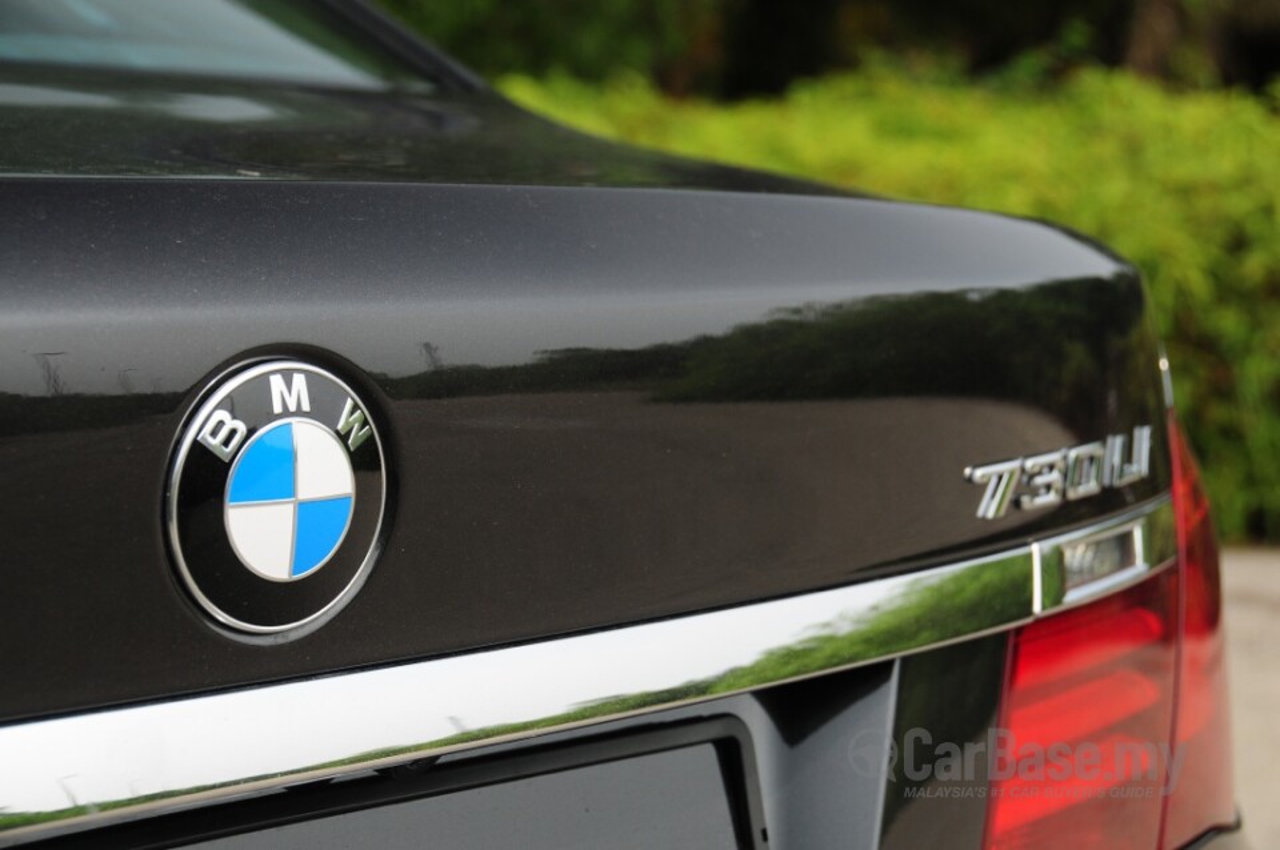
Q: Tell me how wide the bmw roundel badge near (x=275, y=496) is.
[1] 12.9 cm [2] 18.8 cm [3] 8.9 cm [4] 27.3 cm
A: 3
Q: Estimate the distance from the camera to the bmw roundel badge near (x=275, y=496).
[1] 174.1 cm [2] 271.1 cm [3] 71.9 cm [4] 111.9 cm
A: 3
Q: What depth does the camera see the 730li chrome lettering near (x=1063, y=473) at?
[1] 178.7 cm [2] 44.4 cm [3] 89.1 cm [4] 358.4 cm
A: 3
